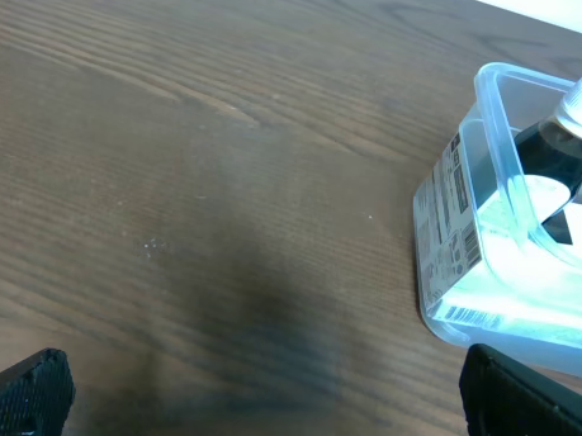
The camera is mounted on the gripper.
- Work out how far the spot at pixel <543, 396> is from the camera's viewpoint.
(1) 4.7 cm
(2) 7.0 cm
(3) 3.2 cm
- (2)
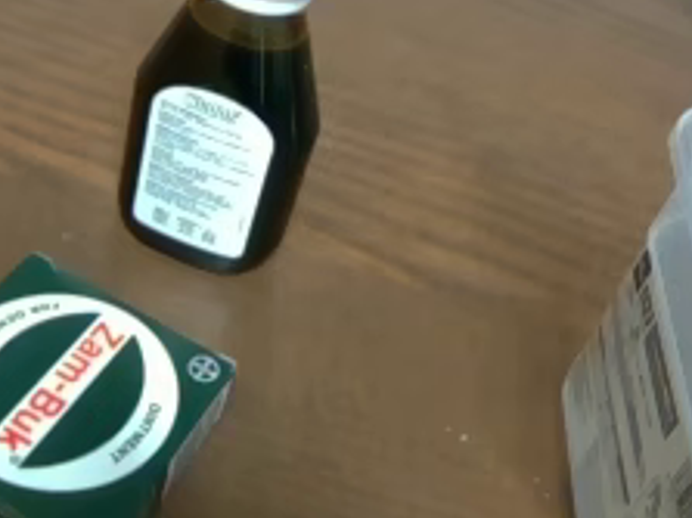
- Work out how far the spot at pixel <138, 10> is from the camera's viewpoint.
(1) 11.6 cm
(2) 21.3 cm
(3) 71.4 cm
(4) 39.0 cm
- (4)
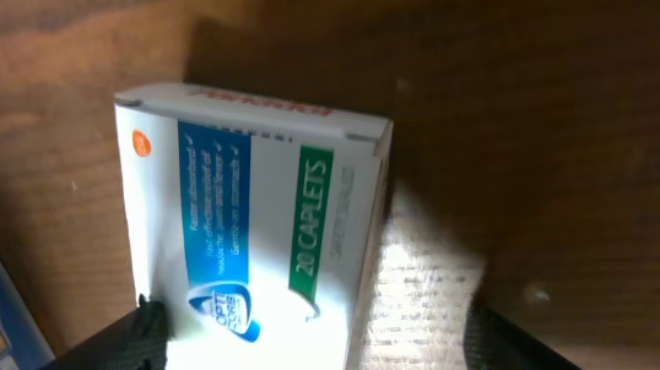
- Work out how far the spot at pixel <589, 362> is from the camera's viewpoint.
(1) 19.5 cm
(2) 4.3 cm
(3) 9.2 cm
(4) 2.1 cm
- (3)
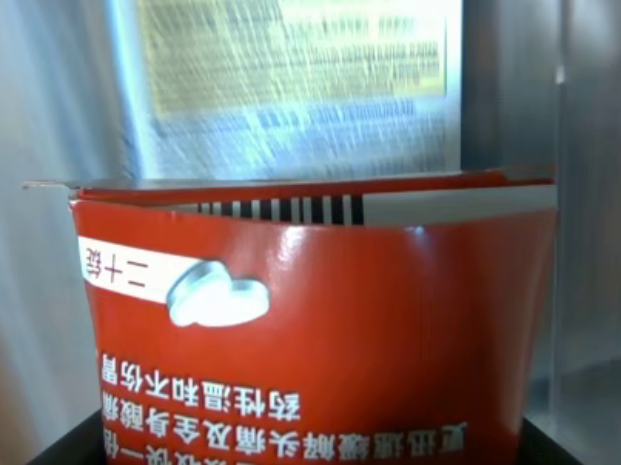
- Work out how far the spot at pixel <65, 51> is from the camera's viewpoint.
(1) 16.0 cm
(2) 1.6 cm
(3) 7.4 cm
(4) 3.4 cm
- (1)
